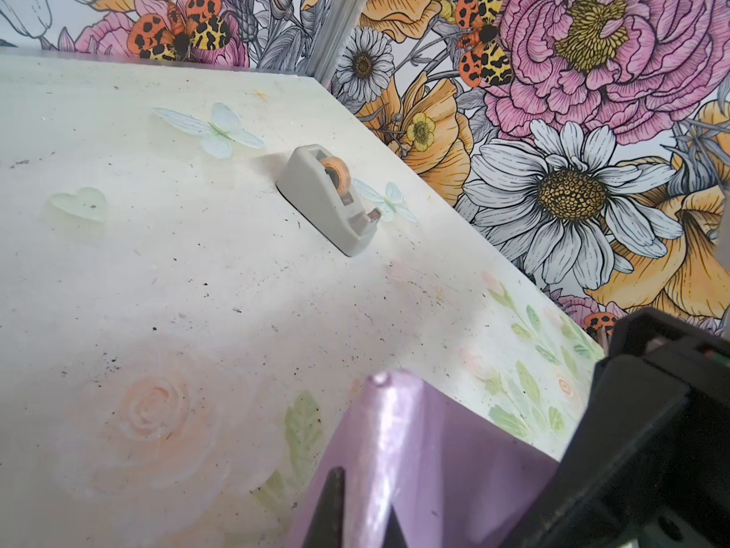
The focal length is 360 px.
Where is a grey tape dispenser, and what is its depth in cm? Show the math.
Location: (313, 182)
Endpoints: (290, 157), (372, 236)
Span in pixels = √((372 - 290)² + (236 - 157)²) = 114 px
Real span ≈ 11.7 cm
Depth = focal length × real span / span in pixels = 360 × 11.7 / 114 = 36.9 cm
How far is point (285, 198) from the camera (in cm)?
39.7
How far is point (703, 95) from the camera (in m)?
0.499
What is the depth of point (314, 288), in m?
0.333
